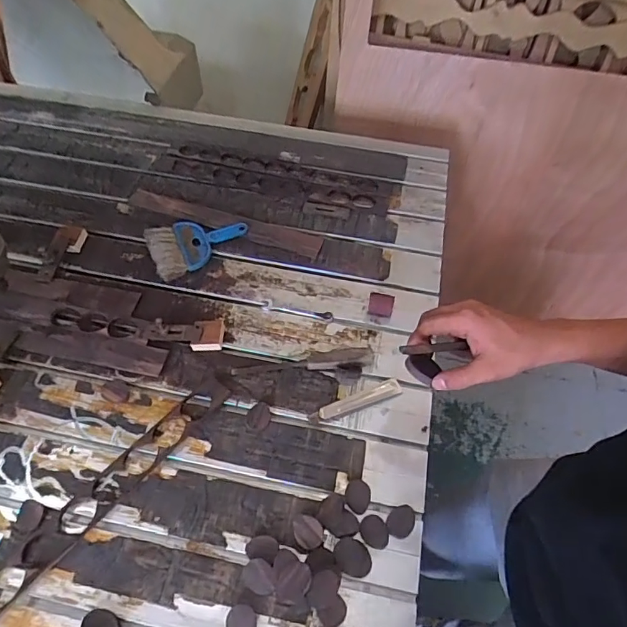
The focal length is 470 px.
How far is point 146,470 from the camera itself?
676 mm

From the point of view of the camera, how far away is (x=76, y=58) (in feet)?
3.607

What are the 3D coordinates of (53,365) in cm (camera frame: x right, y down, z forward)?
(-42.3, 8.5, 76.6)

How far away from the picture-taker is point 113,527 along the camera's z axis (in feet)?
2.072

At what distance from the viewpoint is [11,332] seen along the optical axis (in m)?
0.793

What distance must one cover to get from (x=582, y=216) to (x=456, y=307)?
1173 mm

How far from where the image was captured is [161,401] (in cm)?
74.0

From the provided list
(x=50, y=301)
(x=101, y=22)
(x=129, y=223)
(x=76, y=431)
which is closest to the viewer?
(x=76, y=431)

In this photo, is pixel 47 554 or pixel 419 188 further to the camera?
pixel 419 188

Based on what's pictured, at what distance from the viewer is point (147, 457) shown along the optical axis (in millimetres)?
686

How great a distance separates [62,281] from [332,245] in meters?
0.506

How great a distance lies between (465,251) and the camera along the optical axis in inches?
62.29

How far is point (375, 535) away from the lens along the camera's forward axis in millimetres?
627

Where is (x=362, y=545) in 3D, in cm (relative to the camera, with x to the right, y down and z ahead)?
(6.4, 30.5, 61.4)

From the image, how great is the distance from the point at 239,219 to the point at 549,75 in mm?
964

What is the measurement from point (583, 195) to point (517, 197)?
180mm

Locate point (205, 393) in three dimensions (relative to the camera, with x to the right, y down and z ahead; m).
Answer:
(-0.171, 0.126, 0.744)

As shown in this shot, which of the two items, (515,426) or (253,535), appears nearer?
(253,535)

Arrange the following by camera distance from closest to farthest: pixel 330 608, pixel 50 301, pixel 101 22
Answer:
1. pixel 330 608
2. pixel 50 301
3. pixel 101 22

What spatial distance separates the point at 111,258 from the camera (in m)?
0.906

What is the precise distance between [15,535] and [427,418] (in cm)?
59.7

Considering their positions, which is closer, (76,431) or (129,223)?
(76,431)

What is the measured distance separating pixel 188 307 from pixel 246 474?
32.2cm
